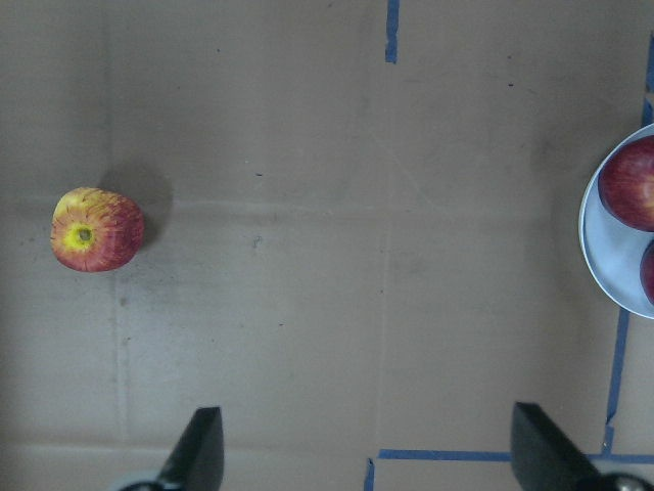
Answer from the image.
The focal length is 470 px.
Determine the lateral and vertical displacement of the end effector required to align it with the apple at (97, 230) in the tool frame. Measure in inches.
7.7 in to the left, 1.9 in up.
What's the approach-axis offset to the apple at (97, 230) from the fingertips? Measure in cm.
21.5 cm.
